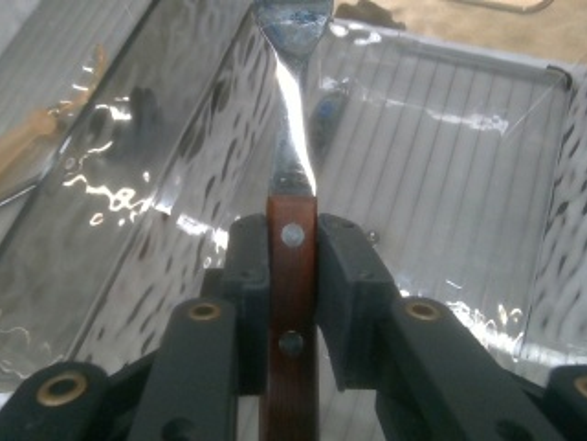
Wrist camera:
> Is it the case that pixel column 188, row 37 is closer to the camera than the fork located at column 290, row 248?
No.
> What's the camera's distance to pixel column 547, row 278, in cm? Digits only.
18.3
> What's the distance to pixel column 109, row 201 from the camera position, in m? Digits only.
0.174
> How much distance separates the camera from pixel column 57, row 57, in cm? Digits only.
24.7
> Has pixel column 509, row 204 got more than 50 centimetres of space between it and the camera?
No.
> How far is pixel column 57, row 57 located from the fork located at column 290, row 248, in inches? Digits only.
9.8
